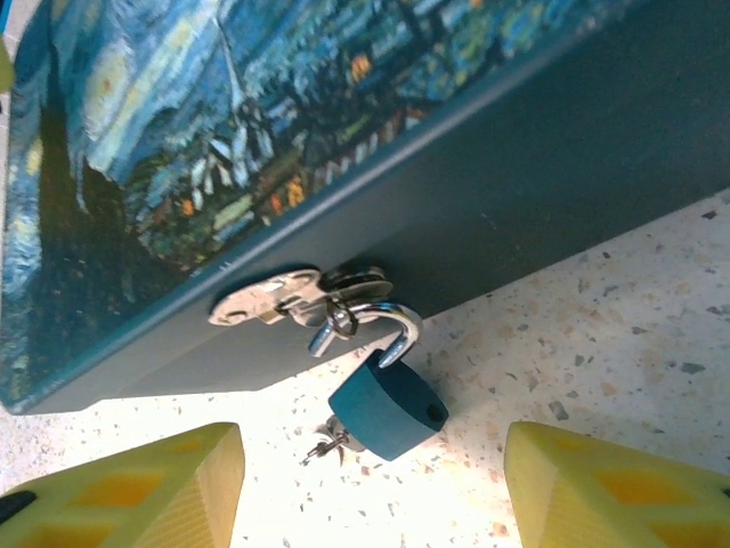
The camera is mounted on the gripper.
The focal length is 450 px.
If I drew a straight line from the thin silvery shackle @ (412, 325) to the single small metal hasp @ (265, 301), how long would it be? A rough figure will do.
33 millimeters or so.
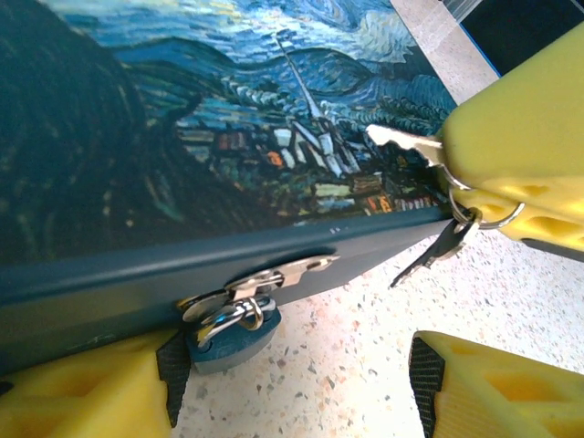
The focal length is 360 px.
If I drew a straight line from the key @ (400, 140) to pixel (352, 14), how long would it be? A rough figure will do.
55 millimeters or so.
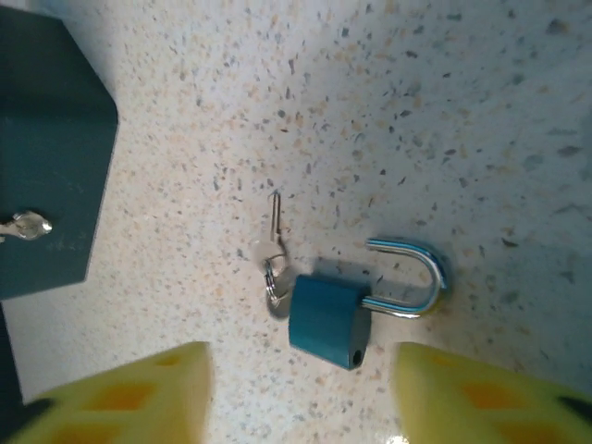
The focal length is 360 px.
If I drew a straight line from the padlock @ (328, 322) to pixel (496, 132), how long would it be? A rough figure will do.
66 millimeters or so.
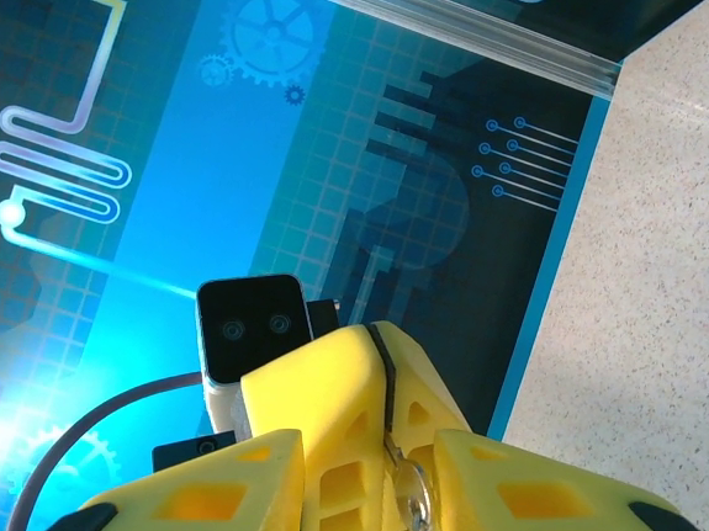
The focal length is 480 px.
If I drew a straight line from pixel (677, 30) to pixel (206, 158), how long would it be? A rough figure will do.
621 millimeters or so.
